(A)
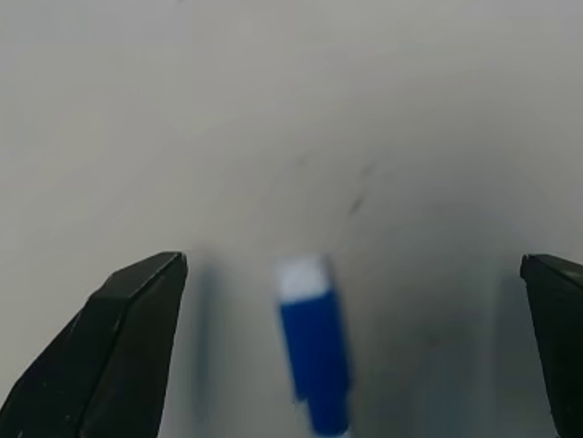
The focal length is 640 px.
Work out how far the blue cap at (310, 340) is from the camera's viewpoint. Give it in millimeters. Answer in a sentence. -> The blue cap at (310, 340) lies at roughly 143mm from the camera.
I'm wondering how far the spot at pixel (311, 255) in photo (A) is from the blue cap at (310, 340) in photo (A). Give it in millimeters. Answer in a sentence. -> As the crow flies, the blue cap at (310, 340) in photo (A) to the spot at pixel (311, 255) in photo (A) is 20mm.
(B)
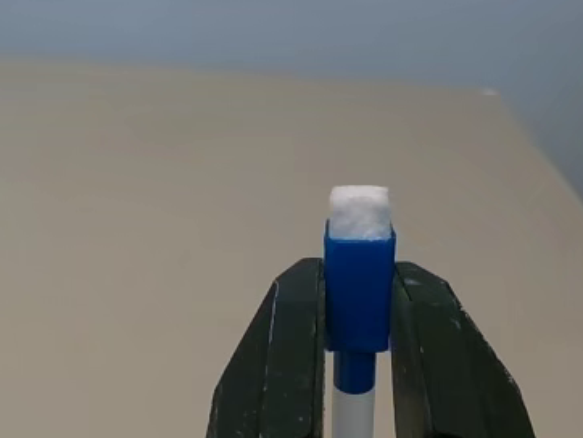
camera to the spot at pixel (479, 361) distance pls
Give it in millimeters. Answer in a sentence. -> From the lens, the spot at pixel (479, 361) is about 92mm away.
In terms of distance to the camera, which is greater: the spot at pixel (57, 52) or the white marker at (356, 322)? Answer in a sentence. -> Of the spot at pixel (57, 52) and the white marker at (356, 322), the one farther from the camera is the spot at pixel (57, 52).
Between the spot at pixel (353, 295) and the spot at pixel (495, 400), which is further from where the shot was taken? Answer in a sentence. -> Of the pair the spot at pixel (495, 400) and the spot at pixel (353, 295), the one farther out is the spot at pixel (353, 295).
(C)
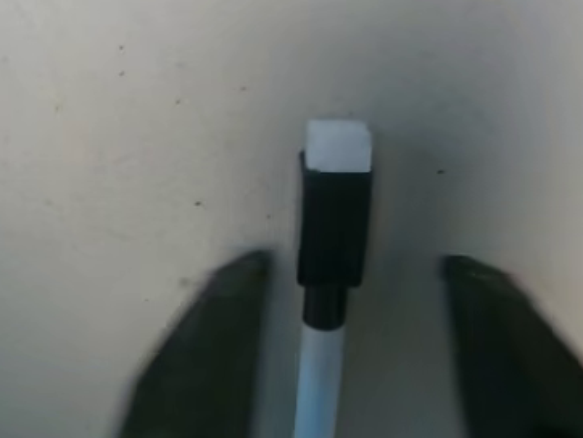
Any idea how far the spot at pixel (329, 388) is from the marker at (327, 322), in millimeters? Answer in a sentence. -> The Euclidean distance from the spot at pixel (329, 388) to the marker at (327, 322) measures 18mm.
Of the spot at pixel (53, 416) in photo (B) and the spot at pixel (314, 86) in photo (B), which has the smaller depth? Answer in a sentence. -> Of the two, the spot at pixel (53, 416) in photo (B) and the spot at pixel (314, 86) in photo (B), the one nearest the camera is the spot at pixel (53, 416) in photo (B).
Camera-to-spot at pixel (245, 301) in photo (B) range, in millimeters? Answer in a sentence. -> The estimated depth of the spot at pixel (245, 301) in photo (B) from the camera is 484mm.
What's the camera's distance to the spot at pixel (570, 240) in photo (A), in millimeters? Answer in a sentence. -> The picture puts the spot at pixel (570, 240) in photo (A) at a depth of 142mm.
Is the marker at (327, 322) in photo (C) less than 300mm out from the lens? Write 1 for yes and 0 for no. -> 1
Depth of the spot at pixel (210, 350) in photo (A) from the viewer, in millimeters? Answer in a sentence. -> The distance between the lens and the spot at pixel (210, 350) in photo (A) is 143mm.
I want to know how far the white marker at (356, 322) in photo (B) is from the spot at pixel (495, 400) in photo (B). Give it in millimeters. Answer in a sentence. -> From the white marker at (356, 322) in photo (B) to the spot at pixel (495, 400) in photo (B) it is 42mm.
